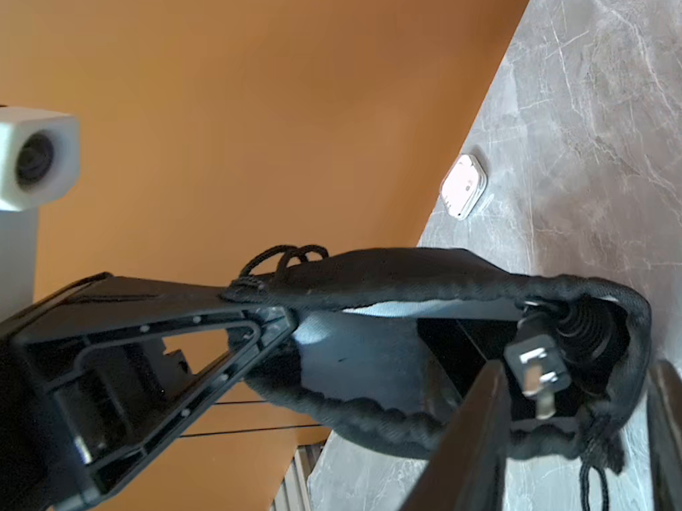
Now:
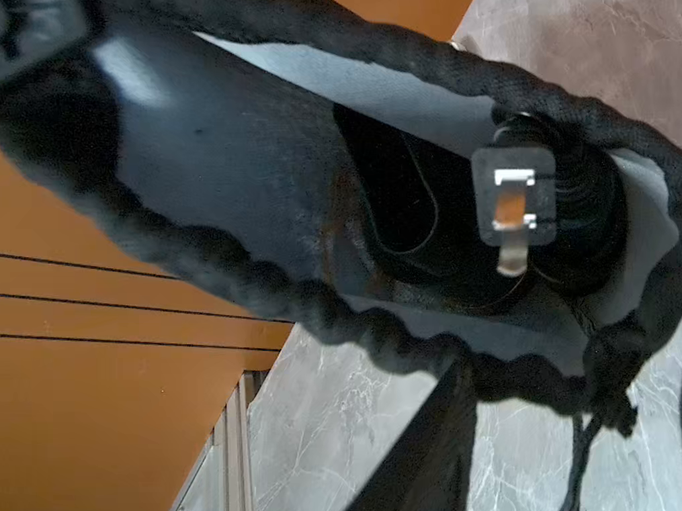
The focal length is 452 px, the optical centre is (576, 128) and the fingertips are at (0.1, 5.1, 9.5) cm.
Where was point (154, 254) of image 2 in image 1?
[339, 421]
